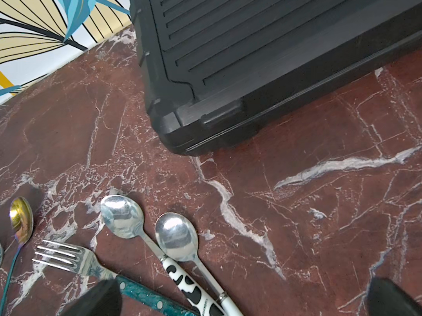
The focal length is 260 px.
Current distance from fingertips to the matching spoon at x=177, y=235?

roughly 17.1 cm

